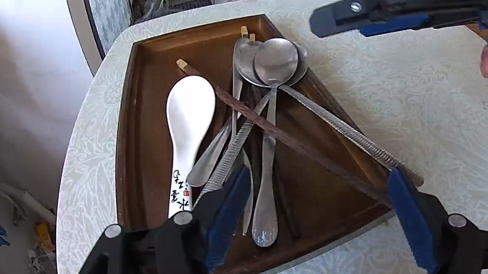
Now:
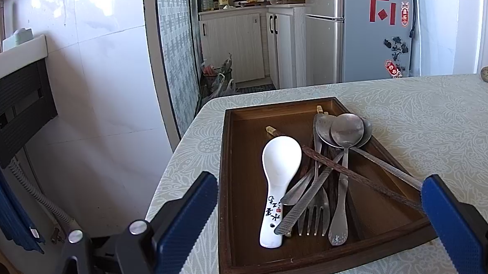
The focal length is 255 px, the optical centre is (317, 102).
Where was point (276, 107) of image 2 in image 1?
[192, 32]
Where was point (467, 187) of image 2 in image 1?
[429, 142]
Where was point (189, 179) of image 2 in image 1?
[94, 146]
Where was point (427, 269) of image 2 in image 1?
[383, 261]
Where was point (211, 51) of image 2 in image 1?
out of view
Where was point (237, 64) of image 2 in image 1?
out of view
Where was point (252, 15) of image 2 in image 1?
out of view
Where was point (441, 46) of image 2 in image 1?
out of view
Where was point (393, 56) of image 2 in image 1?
out of view
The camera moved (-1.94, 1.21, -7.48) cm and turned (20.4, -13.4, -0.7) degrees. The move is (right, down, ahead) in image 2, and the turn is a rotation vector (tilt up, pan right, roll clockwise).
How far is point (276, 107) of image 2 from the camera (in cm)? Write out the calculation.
In image 1: (192, 32)
Lens distortion: too large to triangulate
Estimated depth ≈ 39.2 cm
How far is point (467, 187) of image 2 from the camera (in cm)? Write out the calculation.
In image 1: (429, 142)
Lens distortion: too large to triangulate
Estimated depth ≈ 23.9 cm
